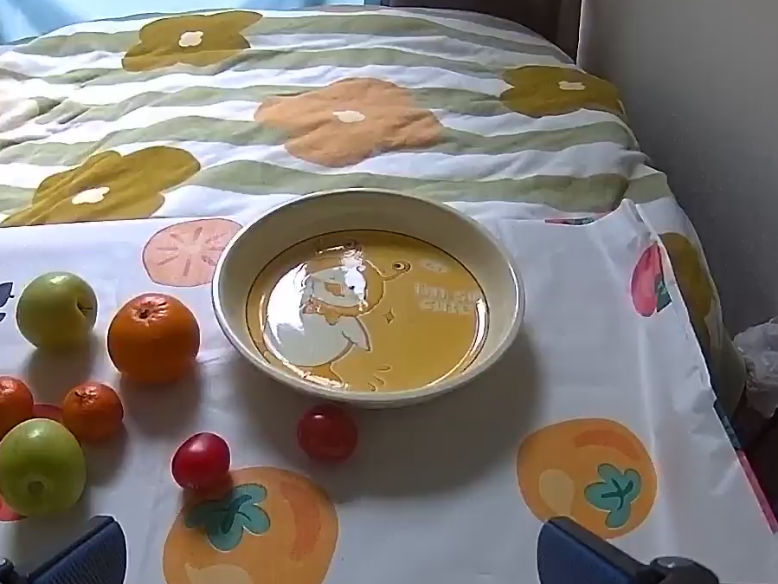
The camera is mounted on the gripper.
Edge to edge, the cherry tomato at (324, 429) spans 3.3 centimeters.
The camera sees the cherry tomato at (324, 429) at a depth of 34.7 centimeters.
